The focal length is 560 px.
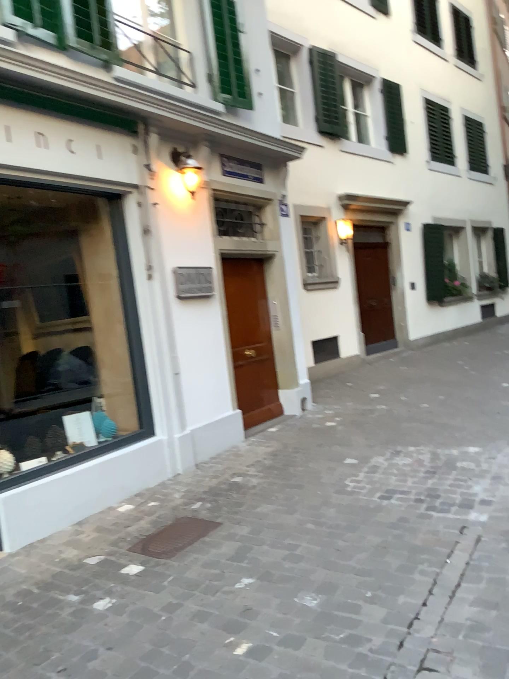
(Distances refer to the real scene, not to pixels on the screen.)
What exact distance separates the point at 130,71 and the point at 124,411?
2740 mm

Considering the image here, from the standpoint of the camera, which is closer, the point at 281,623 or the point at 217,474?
the point at 281,623

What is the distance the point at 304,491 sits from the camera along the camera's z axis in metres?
3.98

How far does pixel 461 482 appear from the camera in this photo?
3818 mm

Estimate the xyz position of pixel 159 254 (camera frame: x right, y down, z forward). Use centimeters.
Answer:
(-80, -66, 479)

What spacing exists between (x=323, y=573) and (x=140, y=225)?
3062 mm

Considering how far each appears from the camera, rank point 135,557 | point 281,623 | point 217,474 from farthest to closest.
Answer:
point 217,474, point 135,557, point 281,623

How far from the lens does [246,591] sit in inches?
108

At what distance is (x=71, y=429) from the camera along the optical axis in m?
4.70

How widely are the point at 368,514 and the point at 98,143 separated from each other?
3.28 meters

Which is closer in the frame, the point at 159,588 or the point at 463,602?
the point at 463,602

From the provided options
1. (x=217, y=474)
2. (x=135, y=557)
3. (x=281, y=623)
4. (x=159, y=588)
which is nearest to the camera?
(x=281, y=623)

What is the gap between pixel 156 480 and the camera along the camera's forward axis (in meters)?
4.54

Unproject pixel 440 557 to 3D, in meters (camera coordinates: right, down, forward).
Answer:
(0.95, 1.14, 2.86)

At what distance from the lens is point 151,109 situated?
4.41 metres

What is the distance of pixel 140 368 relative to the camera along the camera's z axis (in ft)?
15.4

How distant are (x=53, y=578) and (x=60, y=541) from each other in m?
0.52

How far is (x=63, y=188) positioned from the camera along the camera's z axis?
4.34 metres

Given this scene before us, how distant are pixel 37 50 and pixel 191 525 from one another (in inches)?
129

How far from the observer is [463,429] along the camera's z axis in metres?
4.99

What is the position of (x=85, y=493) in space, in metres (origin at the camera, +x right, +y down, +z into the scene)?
(-1.20, 1.15, 4.02)

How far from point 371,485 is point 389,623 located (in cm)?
162

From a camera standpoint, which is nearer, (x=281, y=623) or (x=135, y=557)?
(x=281, y=623)
